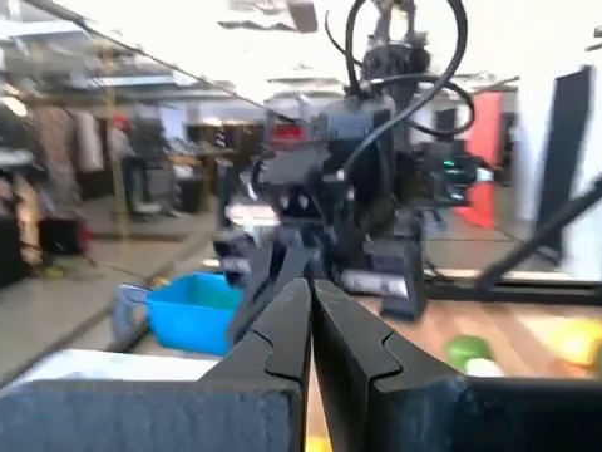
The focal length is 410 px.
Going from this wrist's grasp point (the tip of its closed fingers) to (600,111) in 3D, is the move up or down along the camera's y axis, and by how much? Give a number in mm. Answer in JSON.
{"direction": "up", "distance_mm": 950}

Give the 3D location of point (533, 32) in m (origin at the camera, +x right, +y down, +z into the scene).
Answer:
(2.411, -2.016, 4.359)

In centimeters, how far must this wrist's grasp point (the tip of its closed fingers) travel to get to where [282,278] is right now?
17.5

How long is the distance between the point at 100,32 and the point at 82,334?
3.826 meters

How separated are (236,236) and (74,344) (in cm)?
249.1

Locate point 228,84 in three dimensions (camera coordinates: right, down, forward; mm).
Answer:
(-925, -1795, 5126)

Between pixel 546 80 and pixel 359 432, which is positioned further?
pixel 546 80

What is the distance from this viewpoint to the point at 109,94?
4895 mm

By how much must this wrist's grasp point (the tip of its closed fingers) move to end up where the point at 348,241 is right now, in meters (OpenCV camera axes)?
(0.030, -0.009, 0.186)

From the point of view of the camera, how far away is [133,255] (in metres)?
4.264

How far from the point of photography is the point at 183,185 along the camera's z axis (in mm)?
5288

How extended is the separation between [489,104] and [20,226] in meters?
4.879

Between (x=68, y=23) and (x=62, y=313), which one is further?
(x=68, y=23)

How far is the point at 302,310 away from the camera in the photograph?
0.275ft

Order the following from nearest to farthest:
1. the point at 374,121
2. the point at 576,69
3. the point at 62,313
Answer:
the point at 374,121 < the point at 62,313 < the point at 576,69

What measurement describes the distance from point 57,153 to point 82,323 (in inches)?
105.56

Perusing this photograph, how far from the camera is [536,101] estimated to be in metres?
4.330

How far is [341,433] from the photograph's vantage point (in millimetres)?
76

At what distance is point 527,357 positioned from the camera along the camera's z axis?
0.524 meters

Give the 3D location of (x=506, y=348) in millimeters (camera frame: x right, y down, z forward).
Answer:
(268, 160, 546)

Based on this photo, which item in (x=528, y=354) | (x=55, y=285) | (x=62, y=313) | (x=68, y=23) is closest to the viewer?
(x=528, y=354)

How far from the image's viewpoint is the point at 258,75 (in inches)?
203.85

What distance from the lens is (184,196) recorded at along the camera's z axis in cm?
532.6

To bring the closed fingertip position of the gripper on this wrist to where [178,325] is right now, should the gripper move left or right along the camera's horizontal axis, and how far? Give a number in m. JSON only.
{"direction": "left", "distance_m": 0.161}

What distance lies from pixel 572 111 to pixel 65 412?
455.9cm

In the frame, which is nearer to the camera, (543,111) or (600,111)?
(600,111)

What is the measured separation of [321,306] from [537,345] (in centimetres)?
57.8
